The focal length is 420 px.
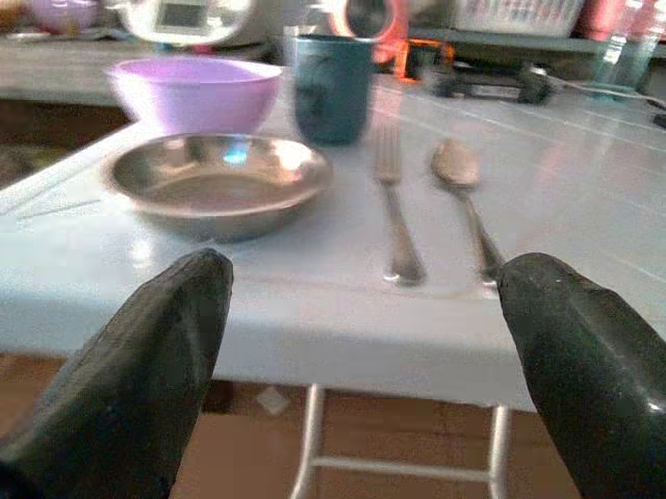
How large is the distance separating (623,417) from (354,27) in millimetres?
807

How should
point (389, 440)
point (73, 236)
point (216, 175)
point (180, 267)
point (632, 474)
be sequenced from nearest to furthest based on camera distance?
point (632, 474)
point (180, 267)
point (73, 236)
point (216, 175)
point (389, 440)

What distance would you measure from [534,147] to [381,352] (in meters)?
0.35

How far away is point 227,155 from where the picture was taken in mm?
310

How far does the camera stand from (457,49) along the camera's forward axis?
0.80 metres

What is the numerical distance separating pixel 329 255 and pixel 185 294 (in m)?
0.15

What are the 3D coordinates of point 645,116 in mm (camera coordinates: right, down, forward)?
(477, -194, 639)

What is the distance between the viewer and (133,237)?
230 mm

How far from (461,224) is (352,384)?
13.0 centimetres

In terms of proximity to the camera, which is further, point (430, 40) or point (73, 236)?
point (430, 40)

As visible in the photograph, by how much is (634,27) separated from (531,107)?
9.80 inches

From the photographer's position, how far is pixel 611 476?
0.06m

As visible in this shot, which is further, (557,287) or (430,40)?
(430,40)

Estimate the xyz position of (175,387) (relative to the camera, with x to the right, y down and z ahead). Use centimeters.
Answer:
(-2.6, 2.4, 7.0)

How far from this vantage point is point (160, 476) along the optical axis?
67 millimetres

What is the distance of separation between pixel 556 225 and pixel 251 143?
0.22 metres

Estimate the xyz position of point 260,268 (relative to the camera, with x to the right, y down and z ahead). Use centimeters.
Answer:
(-3.6, 1.2, 21.1)

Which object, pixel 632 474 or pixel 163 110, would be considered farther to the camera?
pixel 163 110

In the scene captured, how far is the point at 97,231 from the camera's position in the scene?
233 mm

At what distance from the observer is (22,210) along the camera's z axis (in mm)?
249

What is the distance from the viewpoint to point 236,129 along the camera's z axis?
1.173 ft

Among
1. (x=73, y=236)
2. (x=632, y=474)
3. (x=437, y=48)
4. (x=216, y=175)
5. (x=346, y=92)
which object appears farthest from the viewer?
(x=437, y=48)

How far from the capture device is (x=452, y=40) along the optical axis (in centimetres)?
78.9
